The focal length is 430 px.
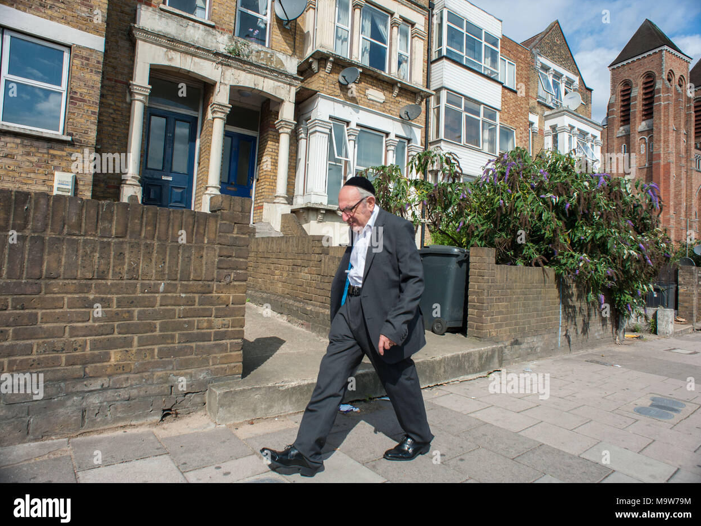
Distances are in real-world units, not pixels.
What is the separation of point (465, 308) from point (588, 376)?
1.85m

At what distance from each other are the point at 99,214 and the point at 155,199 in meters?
8.64

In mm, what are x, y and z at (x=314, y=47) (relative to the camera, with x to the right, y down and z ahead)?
(-1005, -6088, 12240)

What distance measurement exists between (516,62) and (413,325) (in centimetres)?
2012

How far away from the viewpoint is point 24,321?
108 inches

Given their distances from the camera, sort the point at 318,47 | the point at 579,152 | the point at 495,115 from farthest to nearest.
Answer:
the point at 579,152
the point at 495,115
the point at 318,47

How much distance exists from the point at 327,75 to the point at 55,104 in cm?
689

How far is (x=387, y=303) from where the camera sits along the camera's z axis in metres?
2.88

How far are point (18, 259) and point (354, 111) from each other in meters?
11.5

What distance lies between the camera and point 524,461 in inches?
118

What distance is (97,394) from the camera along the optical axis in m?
3.01

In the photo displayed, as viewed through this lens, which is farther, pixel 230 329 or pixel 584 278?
pixel 584 278

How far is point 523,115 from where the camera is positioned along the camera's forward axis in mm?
19419

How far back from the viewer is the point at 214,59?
10.4m

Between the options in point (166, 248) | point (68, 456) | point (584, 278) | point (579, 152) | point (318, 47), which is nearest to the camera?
point (68, 456)

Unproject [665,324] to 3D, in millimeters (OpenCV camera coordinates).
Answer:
(7953, 1543, 10873)

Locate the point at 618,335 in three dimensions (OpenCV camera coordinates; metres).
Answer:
(5.69, 1.54, 9.14)

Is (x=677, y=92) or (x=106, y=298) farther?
(x=677, y=92)

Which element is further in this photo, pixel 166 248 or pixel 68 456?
pixel 166 248

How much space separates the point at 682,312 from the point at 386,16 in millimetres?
12977

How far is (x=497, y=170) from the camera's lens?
7641mm

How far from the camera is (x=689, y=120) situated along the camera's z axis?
136ft

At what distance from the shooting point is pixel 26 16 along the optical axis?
7833 millimetres
